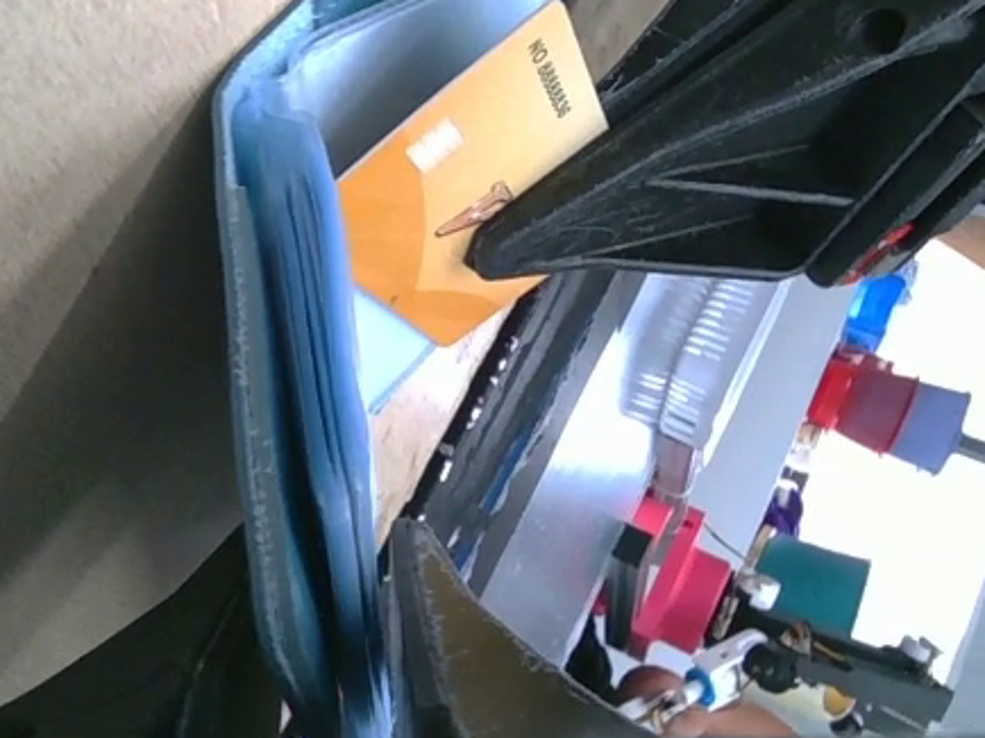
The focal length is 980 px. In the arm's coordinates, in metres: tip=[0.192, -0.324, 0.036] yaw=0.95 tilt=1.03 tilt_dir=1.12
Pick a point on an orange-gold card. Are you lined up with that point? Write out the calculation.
Orange-gold card: pixel (511, 119)
Going straight down, the gripper lands at: (179, 456)
Gap right in the image ~ 0.063 m
Gap up in the image ~ 0.040 m
Image right, in the arm's axes = (cos(yaw), sin(yaw)) = (cos(0.95), sin(0.95)) = (0.582, 0.813)
Image up, in the arm's axes = (-sin(yaw), cos(yaw)) = (-0.813, 0.582)
Move = gap right * image right + gap up * image up = 0.063 * (0.582, 0.813) + 0.040 * (-0.813, 0.582) = (0.004, 0.074) m
Target = tip + move = (0.192, -0.324) + (0.004, 0.074) = (0.196, -0.250) m
Distance to move = sqrt(0.004**2 + 0.074**2) = 0.074 m
Lined up (within 0.02 m)? 0.074 >= 0.02, so no
